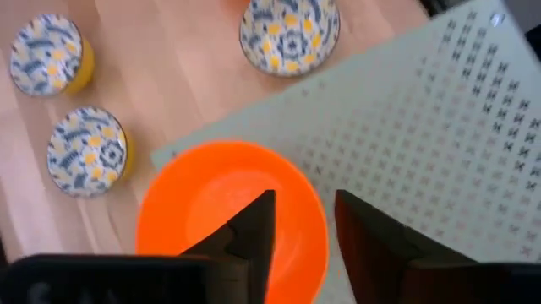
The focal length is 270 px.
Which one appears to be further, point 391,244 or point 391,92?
point 391,92

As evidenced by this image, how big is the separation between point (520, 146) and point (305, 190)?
0.588 feet

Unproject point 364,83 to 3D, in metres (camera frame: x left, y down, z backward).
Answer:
(-0.078, -0.062, -0.233)

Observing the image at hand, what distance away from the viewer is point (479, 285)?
4.1 cm

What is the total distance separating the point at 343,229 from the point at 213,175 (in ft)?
0.390

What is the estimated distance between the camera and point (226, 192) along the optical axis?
0.197 m

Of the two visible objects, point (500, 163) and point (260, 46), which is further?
point (260, 46)

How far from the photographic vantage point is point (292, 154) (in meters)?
0.240

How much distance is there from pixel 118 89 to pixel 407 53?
0.407 meters

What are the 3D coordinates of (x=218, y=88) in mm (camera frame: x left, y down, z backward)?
(80, -98, -401)

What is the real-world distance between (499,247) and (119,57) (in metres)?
0.526

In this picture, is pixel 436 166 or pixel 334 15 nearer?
pixel 436 166

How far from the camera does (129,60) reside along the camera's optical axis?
1.403ft

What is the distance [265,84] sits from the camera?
1.280ft

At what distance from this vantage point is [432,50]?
22.6 centimetres

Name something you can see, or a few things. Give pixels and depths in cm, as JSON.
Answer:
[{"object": "top orange bowl", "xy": [212, 207], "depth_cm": 19.9}]

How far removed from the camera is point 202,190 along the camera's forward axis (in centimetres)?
19.6

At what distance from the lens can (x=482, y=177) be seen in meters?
0.215
